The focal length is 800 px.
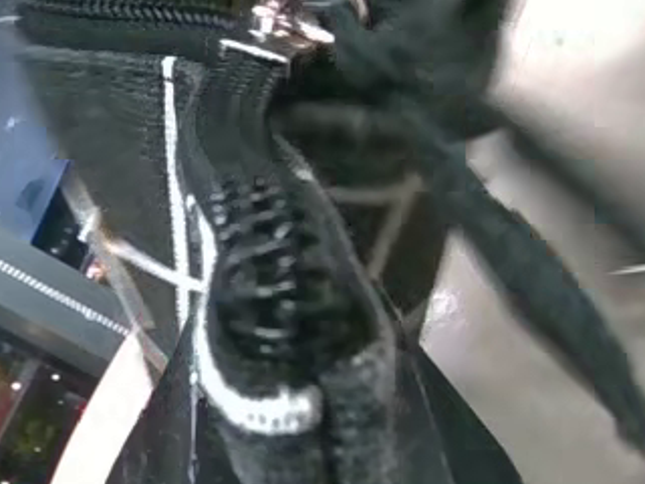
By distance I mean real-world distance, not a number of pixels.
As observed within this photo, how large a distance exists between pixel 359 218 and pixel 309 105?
0.017 meters

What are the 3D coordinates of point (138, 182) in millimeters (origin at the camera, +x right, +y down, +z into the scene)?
(-22, -7, 95)

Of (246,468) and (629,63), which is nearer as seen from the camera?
(246,468)

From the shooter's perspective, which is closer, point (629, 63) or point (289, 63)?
point (289, 63)

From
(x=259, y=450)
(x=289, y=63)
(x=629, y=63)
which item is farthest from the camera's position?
(x=629, y=63)

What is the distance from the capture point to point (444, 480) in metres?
0.067

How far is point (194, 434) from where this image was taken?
0.220ft

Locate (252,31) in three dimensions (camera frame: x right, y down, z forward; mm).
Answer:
(-7, -21, 81)

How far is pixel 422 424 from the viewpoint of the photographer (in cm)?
7.2

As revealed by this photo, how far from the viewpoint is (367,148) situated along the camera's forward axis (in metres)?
0.088

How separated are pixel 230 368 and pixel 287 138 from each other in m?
0.033

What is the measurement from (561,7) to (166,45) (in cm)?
20.1

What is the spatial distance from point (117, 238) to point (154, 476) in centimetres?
4.7

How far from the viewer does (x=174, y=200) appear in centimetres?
9.3

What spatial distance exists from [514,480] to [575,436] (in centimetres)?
8.4

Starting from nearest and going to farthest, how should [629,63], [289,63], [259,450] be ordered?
[259,450]
[289,63]
[629,63]

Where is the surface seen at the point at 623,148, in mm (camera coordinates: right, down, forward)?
(66, -21, 188)

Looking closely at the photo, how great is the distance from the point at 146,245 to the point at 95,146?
0.58 inches

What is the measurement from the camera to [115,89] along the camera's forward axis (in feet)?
0.288

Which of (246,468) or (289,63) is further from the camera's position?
(289,63)

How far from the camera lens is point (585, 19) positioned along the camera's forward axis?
0.779 feet

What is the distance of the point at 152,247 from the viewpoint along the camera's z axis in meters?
0.101

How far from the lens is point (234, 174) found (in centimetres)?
6.9
